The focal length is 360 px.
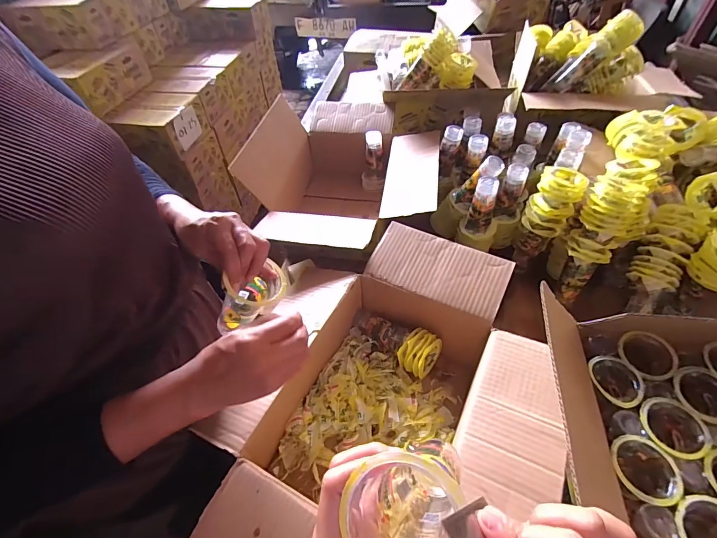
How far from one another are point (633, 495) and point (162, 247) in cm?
61.1

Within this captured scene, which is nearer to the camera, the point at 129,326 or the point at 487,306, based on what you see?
the point at 129,326

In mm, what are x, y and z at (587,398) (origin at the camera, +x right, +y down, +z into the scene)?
(290, 163, 454)

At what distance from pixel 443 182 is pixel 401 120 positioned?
0.283 m

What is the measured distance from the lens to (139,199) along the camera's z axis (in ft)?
1.269

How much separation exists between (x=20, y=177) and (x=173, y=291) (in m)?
0.170

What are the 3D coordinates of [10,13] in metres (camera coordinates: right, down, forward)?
(-1.214, -0.892, 1.253)

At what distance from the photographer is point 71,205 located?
1.063 feet

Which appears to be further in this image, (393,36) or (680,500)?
(393,36)

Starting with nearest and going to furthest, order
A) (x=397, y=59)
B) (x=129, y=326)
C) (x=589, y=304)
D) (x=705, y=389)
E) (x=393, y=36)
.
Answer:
(x=129, y=326) < (x=705, y=389) < (x=589, y=304) < (x=397, y=59) < (x=393, y=36)

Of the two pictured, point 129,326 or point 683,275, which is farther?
point 683,275

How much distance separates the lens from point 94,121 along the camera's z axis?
38.0 cm

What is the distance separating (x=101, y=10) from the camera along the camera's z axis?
50.04 inches

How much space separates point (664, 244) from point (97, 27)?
1.786 m

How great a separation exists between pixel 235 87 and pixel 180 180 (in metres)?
0.531

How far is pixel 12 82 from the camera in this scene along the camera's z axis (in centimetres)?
32.7

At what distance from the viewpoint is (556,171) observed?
2.184 feet

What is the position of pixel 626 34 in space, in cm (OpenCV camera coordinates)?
(65.4, -57.2, 87.6)

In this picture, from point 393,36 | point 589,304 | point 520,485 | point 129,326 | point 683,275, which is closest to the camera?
point 129,326

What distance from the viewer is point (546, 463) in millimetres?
412

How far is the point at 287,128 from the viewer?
0.907 metres

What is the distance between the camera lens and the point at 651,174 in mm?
624

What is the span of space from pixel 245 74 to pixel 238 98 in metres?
0.151
